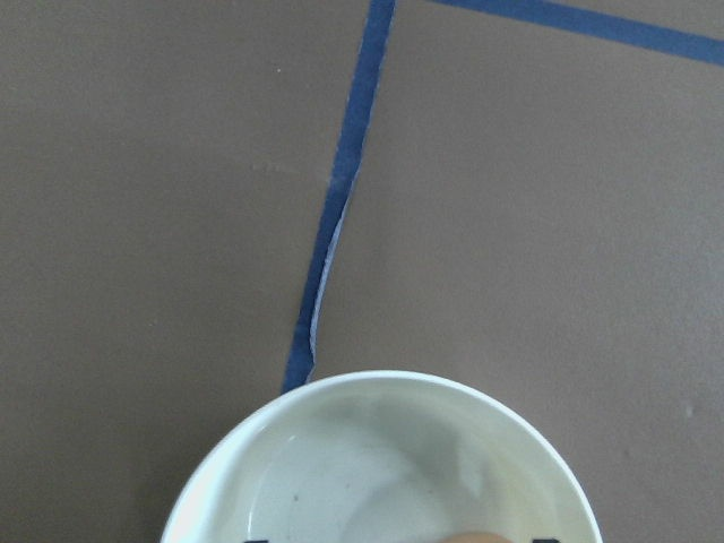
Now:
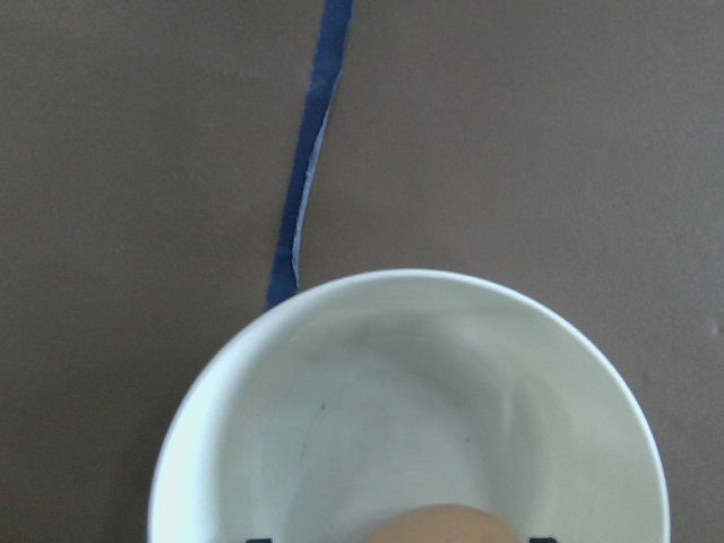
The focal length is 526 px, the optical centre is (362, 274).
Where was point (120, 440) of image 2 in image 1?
[148, 499]
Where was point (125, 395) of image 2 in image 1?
[154, 458]
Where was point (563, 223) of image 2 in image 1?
[555, 311]
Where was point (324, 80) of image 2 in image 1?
[343, 176]
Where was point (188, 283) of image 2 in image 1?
[215, 356]
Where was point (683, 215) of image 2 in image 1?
[662, 307]
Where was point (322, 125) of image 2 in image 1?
[341, 216]
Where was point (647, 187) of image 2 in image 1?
[630, 280]
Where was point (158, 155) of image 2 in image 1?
[192, 239]
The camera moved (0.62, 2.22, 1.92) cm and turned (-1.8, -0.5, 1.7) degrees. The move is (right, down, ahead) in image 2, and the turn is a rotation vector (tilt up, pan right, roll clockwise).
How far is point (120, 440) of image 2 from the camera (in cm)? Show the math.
In image 1: (148, 499)
Lens distortion: small
Without the rotation = (148, 499) rotated by (1.8, 0.5, -1.7) degrees = (162, 485)
Parallax in y = 485 - 440 = 45 px
Pixels from centre = 485 - 274 = 211 px
Depth = (focal length * move down - pixels from centre * move ahead) / parallax = (526 * 2.22 - 211 * 1.92) / 45 = (1167.72 - 405.12) / 45 = 762.6 / 45 = 16.9 cm
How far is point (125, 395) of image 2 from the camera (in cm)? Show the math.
In image 1: (154, 458)
Lens distortion: small
Without the rotation = (154, 458) rotated by (1.8, 0.5, -1.7) degrees = (167, 445)
Parallax in y = 445 - 395 = 50 px
Pixels from centre = 445 - 274 = 171 px
Depth = (focal length * move down - pixels from centre * move ahead) / parallax = (526 * 2.22 - 171 * 1.92) / 50 = (1167.72 - 328.32) / 50 = 839.4 / 50 = 16.8 cm
